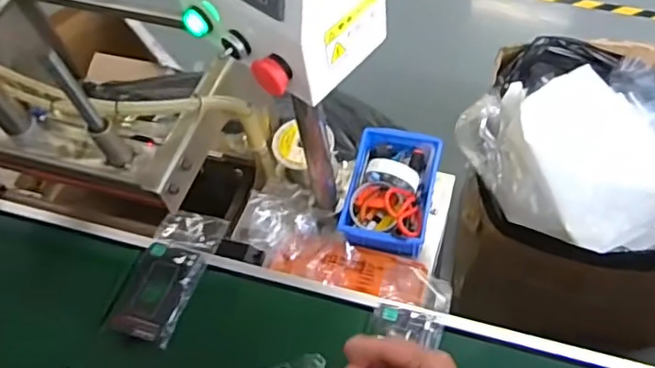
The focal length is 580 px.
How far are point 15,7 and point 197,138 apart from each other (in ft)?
1.22

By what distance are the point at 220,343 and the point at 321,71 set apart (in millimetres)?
414

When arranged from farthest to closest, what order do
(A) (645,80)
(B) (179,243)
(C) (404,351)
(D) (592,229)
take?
(A) (645,80) → (D) (592,229) → (B) (179,243) → (C) (404,351)

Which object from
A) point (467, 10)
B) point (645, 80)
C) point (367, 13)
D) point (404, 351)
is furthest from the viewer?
point (467, 10)

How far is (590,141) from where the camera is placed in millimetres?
1057

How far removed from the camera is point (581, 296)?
1.36 meters

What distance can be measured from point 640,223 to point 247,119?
70.7 cm

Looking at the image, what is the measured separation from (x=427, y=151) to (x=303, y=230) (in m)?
0.24

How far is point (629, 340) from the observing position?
1.37m

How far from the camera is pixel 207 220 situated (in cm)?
88.2

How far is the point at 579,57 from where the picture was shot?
4.011ft

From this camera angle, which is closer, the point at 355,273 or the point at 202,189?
the point at 355,273

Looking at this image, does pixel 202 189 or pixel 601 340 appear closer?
pixel 202 189

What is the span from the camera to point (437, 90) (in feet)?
8.01

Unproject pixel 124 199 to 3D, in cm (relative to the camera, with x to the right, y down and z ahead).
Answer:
(-35.1, 2.7, 105.5)

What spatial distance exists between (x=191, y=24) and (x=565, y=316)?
1204 millimetres

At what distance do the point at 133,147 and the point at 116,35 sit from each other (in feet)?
3.70

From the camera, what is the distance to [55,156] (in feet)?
2.40

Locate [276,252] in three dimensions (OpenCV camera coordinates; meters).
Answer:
(-0.075, 0.105, 0.903)

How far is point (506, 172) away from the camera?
1.09m

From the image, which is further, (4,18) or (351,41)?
(4,18)

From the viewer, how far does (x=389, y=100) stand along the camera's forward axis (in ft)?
8.16

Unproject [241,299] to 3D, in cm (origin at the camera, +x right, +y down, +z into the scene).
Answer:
(-11.5, 15.9, 80.8)
